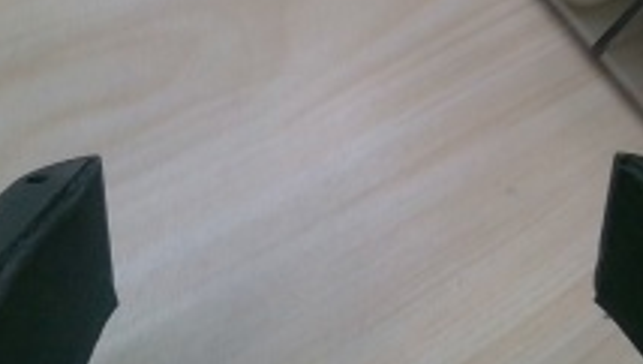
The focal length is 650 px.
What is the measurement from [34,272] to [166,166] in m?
0.085

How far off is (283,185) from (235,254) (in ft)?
0.072

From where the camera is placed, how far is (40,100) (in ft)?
0.516

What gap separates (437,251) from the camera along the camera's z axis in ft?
0.543

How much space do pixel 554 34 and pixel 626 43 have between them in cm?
2.1

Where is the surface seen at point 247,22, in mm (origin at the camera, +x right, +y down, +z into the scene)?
(-21, -45, 182)

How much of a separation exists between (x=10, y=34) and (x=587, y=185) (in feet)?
0.528

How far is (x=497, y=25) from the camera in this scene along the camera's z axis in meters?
0.204

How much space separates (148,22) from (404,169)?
0.080 metres

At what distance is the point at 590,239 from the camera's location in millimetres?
178

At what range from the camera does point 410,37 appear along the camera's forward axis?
194mm

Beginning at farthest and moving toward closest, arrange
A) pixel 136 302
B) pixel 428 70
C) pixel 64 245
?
pixel 428 70, pixel 136 302, pixel 64 245

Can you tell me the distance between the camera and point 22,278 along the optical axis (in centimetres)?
7.1

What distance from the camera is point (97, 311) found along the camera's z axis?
0.306ft

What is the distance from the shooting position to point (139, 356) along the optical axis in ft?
0.453

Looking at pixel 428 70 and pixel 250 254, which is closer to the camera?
pixel 250 254

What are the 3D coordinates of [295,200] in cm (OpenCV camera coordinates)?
(-0.7, 0.4, 16.2)

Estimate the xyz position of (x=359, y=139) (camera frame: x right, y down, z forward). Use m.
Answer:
(0.010, -0.011, 0.174)

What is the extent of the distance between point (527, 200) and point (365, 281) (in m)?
0.053

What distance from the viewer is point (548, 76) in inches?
7.87

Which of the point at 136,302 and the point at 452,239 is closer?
the point at 136,302

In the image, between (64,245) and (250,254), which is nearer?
(64,245)

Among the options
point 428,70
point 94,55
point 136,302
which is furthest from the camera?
point 428,70
